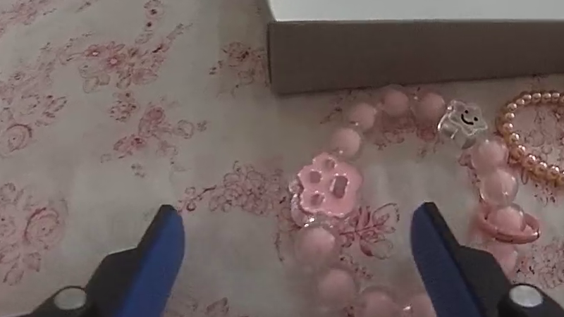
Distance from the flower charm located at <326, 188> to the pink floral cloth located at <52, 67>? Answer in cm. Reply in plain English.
The direct distance between the pink floral cloth located at <52, 67> and the flower charm located at <326, 188> works out to 13.0 cm.
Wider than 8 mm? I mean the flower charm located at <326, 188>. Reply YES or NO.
YES
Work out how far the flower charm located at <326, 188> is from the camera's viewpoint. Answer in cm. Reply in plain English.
The z-distance from the camera to the flower charm located at <326, 188> is 12.8 cm.
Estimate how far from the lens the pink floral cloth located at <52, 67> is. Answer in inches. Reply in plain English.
The depth of the pink floral cloth located at <52, 67> is 6.6 in.
